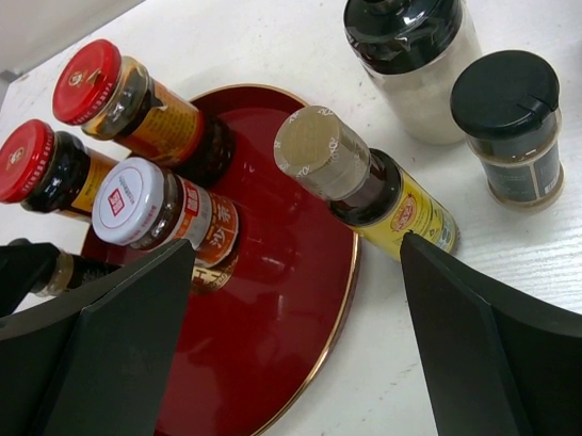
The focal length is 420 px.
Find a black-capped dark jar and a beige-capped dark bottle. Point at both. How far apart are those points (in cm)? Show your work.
Black-capped dark jar: pixel (505, 96), depth ≈ 16.7 cm
Beige-capped dark bottle: pixel (370, 193), depth ≈ 17.0 cm
Difference in the image plane ≈ 6.7 cm
Depth difference = 17.0 − 16.7 = 0.3 cm
Straight-line distance = √(difference in the image plane² + depth difference²) = √(6.7² + 0.3²) = 6.7 cm
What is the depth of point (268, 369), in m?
0.29
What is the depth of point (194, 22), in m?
0.50
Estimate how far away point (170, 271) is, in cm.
12.5
